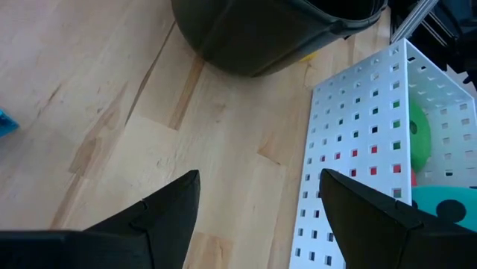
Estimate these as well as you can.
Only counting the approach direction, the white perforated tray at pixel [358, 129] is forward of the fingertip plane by 0.131 m.
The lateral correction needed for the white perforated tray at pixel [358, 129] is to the right.
